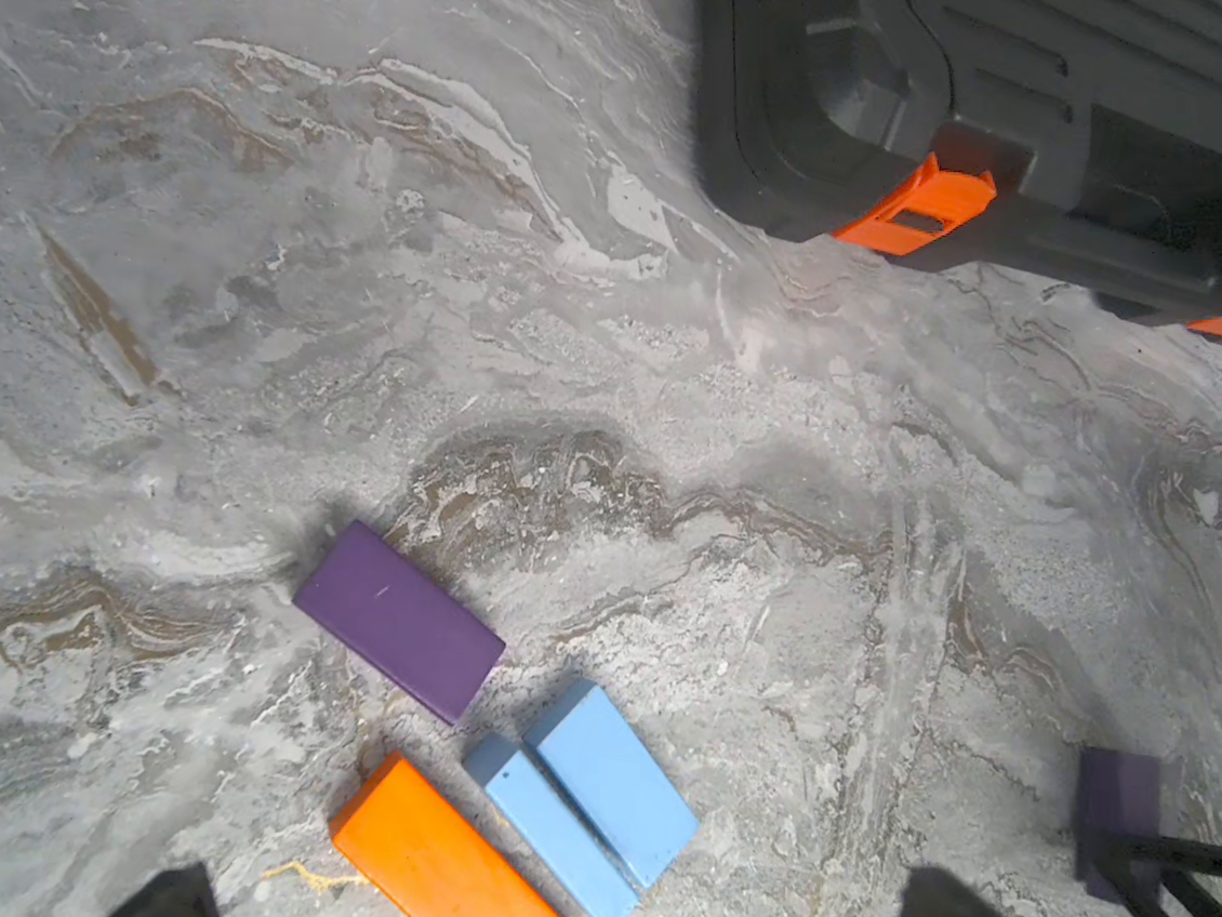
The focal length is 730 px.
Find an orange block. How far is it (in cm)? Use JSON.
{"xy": [410, 842], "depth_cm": 21.2}
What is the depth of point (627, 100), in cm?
28.4
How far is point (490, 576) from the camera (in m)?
0.244
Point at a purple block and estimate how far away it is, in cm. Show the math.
Pixel: (367, 595)
Edge pixels: (325, 560), (482, 686)
Apparent size = √((482 - 325)² + (686 - 560)²) = 201 px
True size ≈ 5.9 cm
Depth = focal length · true size / apparent size = 730 · 5.9 / 201 = 21.4 cm
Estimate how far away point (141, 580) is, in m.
0.207
